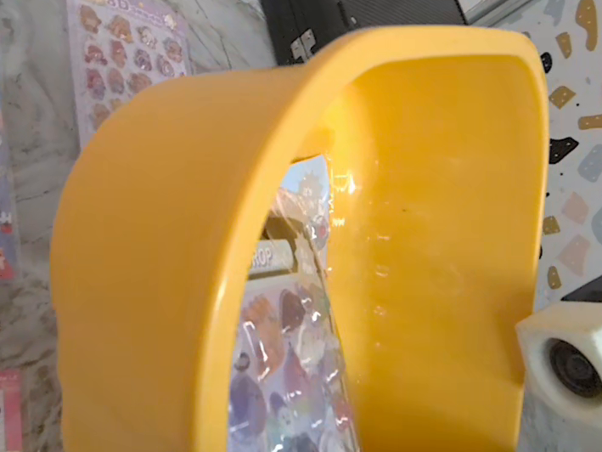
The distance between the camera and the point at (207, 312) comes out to 8 centimetres.
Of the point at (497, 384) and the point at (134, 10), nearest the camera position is the point at (497, 384).
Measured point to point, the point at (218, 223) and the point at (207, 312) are 1 centimetre apart.
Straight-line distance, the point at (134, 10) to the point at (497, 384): 29 centimetres.
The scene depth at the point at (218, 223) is 8 centimetres.
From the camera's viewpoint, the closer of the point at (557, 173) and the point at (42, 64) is the point at (42, 64).
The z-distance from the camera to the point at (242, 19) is 44 centimetres.
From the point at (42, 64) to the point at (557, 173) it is 68 centimetres.
